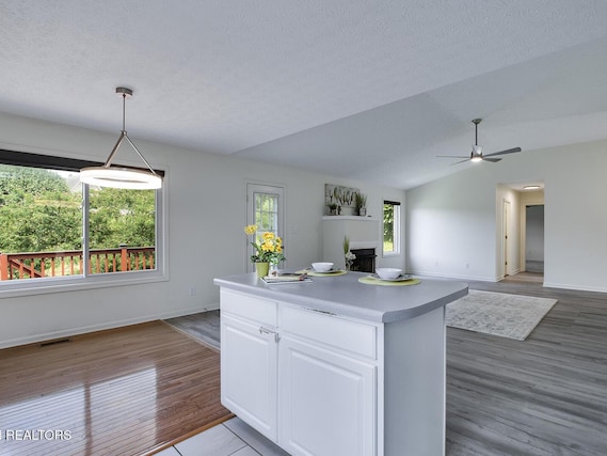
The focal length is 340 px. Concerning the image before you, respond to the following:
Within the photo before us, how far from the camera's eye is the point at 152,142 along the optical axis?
4424mm

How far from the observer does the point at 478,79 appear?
3612 millimetres

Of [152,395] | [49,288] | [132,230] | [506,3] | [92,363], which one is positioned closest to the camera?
[506,3]

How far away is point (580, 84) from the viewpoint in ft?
12.3

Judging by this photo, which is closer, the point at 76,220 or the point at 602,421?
the point at 602,421

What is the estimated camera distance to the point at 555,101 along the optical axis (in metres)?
4.24

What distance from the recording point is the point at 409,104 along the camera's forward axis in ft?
13.9

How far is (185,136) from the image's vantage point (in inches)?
165

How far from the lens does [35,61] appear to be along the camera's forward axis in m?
2.41

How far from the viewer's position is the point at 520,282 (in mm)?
7255

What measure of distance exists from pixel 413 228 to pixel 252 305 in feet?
25.3

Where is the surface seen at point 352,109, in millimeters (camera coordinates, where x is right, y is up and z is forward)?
(504, 1206, 3413)

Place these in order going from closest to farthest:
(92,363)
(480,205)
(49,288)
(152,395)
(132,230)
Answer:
(152,395), (92,363), (49,288), (132,230), (480,205)

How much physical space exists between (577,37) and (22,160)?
4891mm

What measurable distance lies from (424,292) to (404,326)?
32 centimetres

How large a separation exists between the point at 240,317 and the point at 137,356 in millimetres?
1873

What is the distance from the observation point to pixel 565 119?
4.96 metres

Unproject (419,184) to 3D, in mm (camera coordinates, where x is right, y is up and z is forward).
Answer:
(3033, 1137, 8650)

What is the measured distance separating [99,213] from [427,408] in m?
4.11

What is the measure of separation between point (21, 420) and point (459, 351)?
3.47 m

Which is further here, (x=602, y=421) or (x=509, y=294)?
(x=509, y=294)

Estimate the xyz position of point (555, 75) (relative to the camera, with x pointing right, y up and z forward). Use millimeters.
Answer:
(2732, 1653, 3550)

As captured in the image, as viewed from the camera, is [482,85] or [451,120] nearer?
[482,85]
